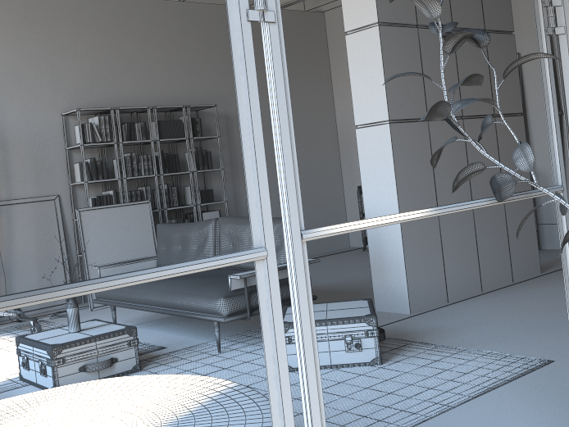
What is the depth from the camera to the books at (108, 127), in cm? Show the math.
Edge pixels: (107, 114), (110, 141)
Physical span across the line of sight: about 31.8 cm
Span in the image = sqrt((110 - 107)^2 + (141 - 114)^2) = 27 px
Focal length: about 730 px
Distance from the camera = focal length * physical span / span in the image = 730 * 31.8 / 27 = 859.8 cm
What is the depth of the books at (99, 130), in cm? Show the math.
Edge pixels: (98, 115), (98, 142)
Physical span across the line of sight: about 31.5 cm
Span in the image = 142 - 115 = 27 px
Distance from the camera = focal length * physical span / span in the image = 730 * 31.5 / 27 = 851.7 cm
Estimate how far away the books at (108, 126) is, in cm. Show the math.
Edge pixels: (106, 115), (108, 141)
Physical span across the line of sight: about 31.3 cm
Span in the image = sqrt((108 - 106)^2 + (141 - 115)^2) = 26 px
Distance from the camera = focal length * physical span / span in the image = 730 * 31.3 / 26 = 878.8 cm
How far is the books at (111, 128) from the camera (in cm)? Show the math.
Edge pixels: (111, 116), (112, 141)
Physical span across the line of sight: about 30.2 cm
Span in the image = sqrt((112 - 111)^2 + (141 - 116)^2) = 25 px
Distance from the camera = focal length * physical span / span in the image = 730 * 30.2 / 25 = 881.8 cm
